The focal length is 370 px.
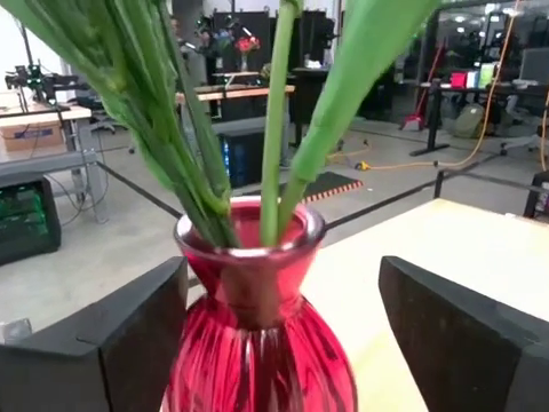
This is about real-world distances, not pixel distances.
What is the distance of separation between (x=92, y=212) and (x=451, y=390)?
3299 mm

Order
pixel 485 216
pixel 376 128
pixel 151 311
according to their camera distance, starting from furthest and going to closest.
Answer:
pixel 376 128 > pixel 485 216 > pixel 151 311

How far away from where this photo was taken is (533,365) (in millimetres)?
58

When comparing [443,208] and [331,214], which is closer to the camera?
[443,208]

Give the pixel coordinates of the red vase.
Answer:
(257, 332)

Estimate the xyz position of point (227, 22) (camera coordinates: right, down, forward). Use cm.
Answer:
(-45.8, -175.5, 352.2)

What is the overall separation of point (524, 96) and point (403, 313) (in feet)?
13.54

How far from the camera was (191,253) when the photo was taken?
0.11m

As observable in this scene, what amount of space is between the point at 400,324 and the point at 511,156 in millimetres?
4473

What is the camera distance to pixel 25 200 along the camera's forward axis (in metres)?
2.25

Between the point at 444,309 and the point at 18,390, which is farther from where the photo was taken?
the point at 444,309

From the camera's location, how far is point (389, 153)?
4.11 meters

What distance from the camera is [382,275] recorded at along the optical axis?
108 millimetres

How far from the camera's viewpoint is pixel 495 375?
0.07 m

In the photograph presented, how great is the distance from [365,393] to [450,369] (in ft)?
0.37

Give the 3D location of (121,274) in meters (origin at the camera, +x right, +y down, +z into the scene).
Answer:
(-0.909, 0.404, 2.145)

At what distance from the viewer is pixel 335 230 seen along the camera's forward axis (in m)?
2.53

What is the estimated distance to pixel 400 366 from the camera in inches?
7.54
